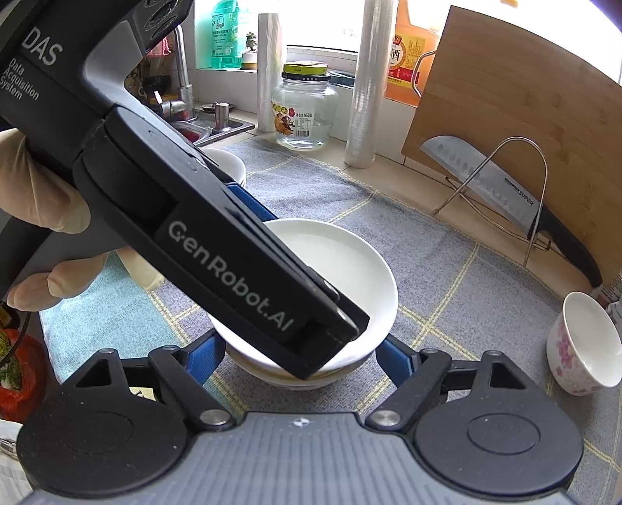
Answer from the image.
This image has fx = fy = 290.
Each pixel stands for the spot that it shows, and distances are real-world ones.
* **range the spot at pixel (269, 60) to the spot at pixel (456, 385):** 54.9 centimetres.
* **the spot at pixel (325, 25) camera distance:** 51.2 centimetres.
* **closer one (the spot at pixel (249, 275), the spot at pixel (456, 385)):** The spot at pixel (249, 275).
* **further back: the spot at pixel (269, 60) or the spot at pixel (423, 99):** The spot at pixel (269, 60).
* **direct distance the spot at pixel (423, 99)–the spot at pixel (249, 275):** 37.4 centimetres.
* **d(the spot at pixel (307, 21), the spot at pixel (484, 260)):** 68.0 centimetres.
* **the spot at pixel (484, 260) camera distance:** 29.4 centimetres.
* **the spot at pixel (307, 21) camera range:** 52.9 centimetres.
